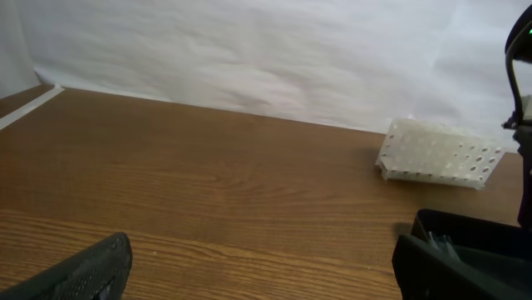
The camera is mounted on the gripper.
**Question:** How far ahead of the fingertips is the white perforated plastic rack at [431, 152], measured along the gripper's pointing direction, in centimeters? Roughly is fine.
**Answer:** 33 centimeters

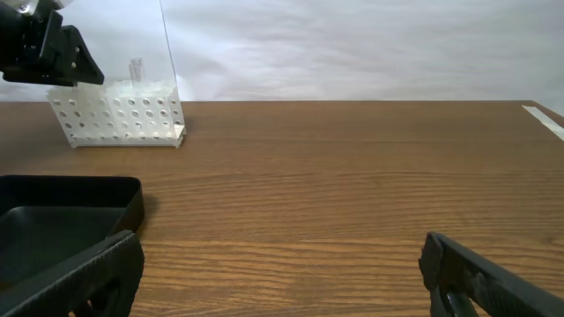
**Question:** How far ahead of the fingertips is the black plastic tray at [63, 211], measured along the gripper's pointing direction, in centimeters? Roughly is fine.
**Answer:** 17 centimeters

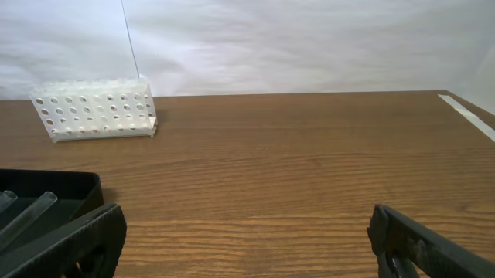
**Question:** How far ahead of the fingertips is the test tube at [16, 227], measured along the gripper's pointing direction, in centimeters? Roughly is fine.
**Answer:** 10 centimeters

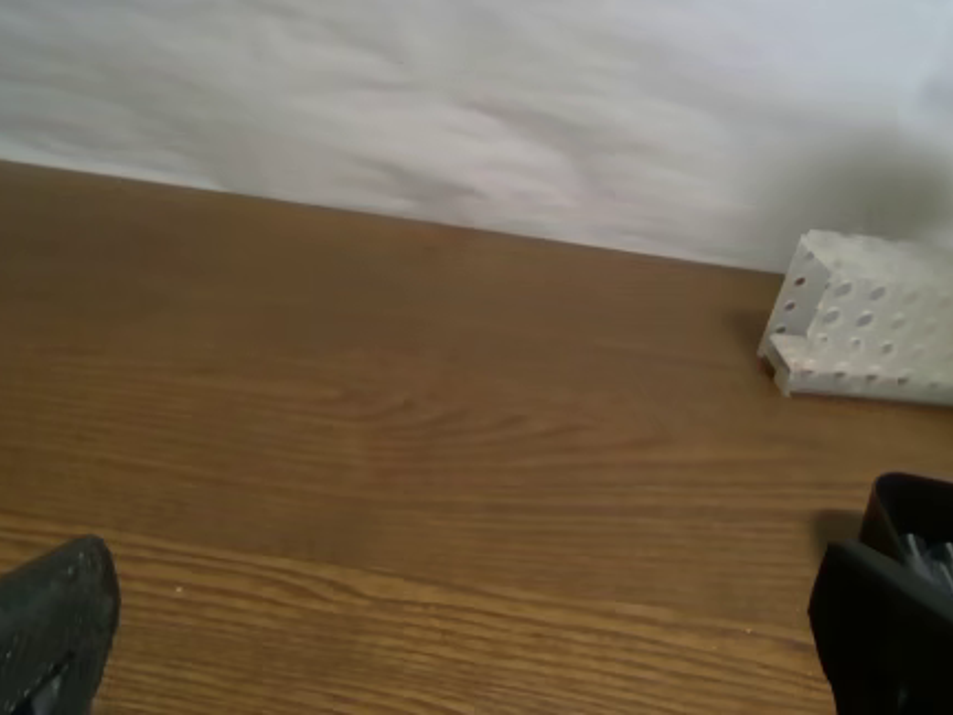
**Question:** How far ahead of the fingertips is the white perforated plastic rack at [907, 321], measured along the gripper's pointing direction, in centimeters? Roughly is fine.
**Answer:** 33 centimeters

